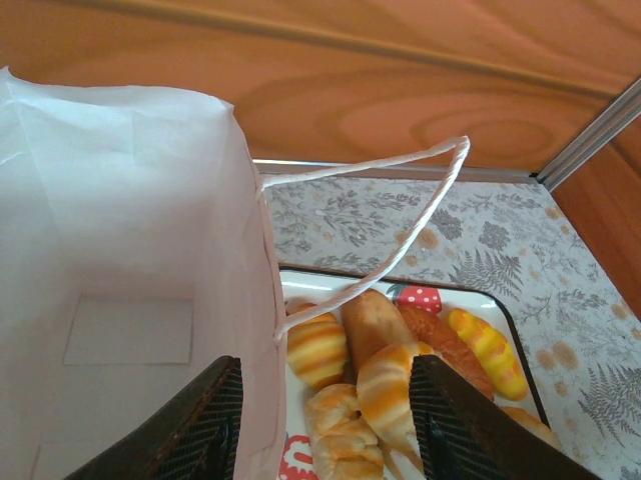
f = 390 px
From end to end, how long is the yellow roll? Write numbers in words. -> five inches
Work out how far the yellow roll is from the camera's viewpoint. Write numbers in words. -> eighteen inches
What's the length of the vector from the oval loaf seen at (x=376, y=320) to the yellow roll seen at (x=491, y=350)? Write numbers in words. -> six inches
What's the range from the camera to the oval loaf? Write numbers in words. -> seventeen inches
